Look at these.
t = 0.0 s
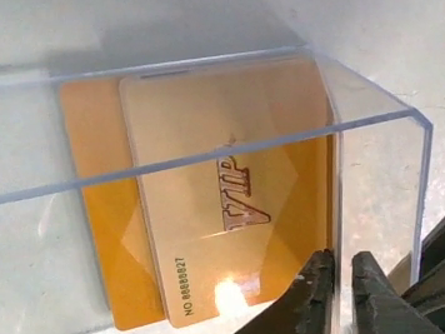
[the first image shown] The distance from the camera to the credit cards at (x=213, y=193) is 17.0 cm.
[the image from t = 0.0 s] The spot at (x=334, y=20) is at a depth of 16.5 cm.
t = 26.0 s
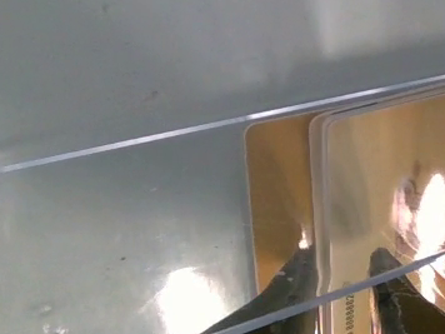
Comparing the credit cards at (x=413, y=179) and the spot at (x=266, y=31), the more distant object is the credit cards at (x=413, y=179).
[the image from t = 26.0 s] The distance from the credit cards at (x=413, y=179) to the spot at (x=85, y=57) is 8.8 cm.
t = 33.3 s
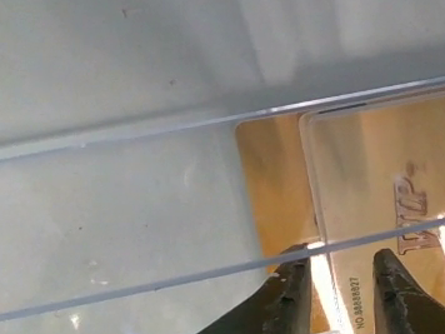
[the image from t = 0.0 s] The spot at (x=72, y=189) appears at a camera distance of 16.7 cm.
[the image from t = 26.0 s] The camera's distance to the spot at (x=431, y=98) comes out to 13.4 cm.
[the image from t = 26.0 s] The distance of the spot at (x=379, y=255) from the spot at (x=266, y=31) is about 6.1 cm.
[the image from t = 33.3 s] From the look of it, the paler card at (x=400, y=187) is 15.1 cm from the camera.
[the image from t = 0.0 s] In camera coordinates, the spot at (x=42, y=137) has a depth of 16.0 cm.
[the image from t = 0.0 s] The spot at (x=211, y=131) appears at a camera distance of 16.1 cm.
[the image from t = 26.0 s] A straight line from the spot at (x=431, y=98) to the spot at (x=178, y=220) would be 7.2 cm long.
